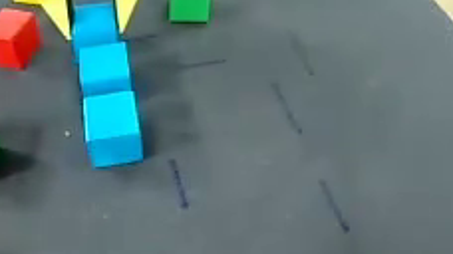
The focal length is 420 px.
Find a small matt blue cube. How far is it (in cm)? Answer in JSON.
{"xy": [114, 133], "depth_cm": 21.6}
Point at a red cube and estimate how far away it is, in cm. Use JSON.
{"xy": [12, 36], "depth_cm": 24.7}
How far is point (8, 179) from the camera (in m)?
0.22
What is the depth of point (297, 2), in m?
0.35
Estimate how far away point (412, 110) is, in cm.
29.4
